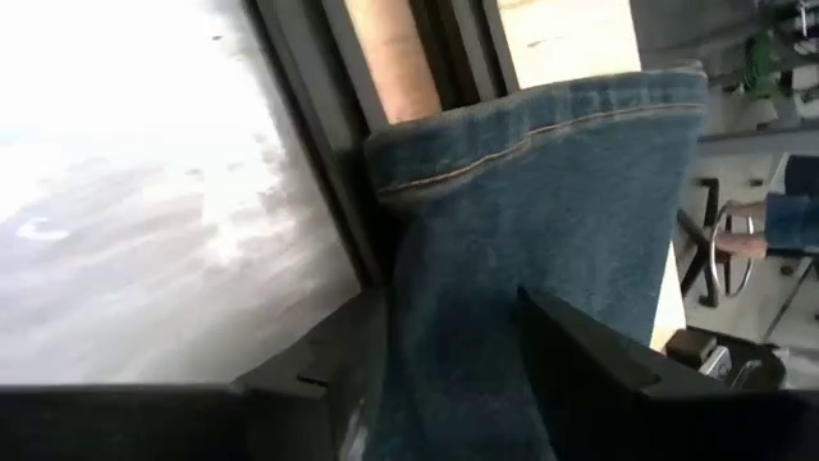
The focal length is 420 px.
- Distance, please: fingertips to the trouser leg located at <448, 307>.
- roughly 0.2 cm
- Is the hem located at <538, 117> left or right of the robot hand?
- Right, no doubt.
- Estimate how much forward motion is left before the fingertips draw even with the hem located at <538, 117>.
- The hem located at <538, 117>: 1.5 cm.
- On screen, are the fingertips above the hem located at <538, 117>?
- No.
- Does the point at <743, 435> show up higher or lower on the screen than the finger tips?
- In the image, the point at <743, 435> appears lower than the finger tips.
